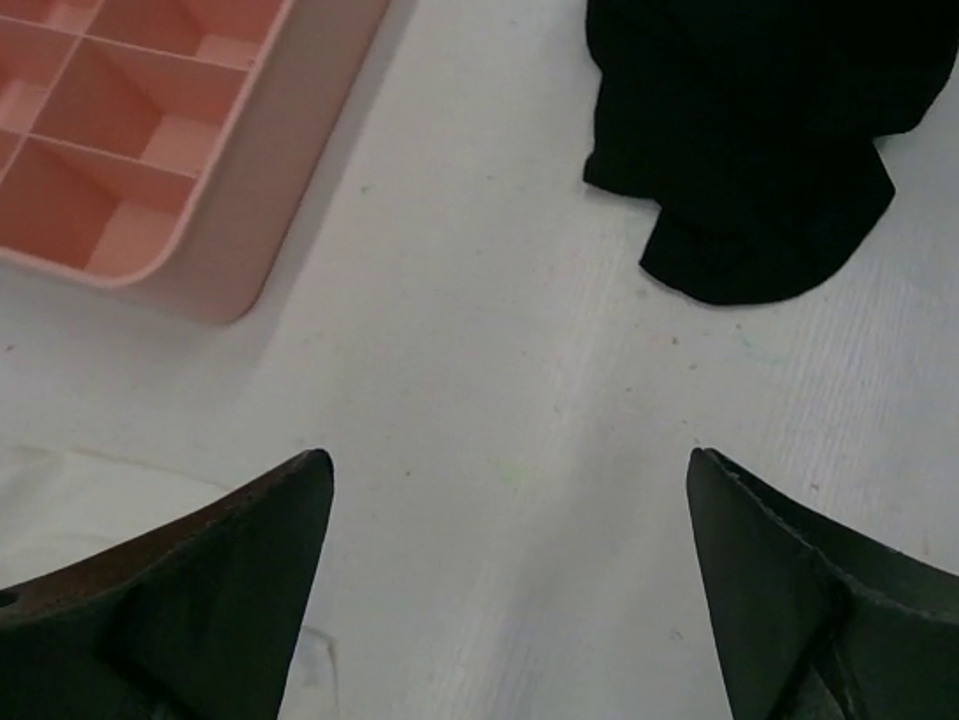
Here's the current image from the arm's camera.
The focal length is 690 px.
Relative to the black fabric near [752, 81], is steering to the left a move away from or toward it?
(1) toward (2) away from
(2)
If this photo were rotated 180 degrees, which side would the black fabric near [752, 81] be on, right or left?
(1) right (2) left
(2)
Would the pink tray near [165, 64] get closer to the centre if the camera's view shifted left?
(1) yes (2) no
(1)
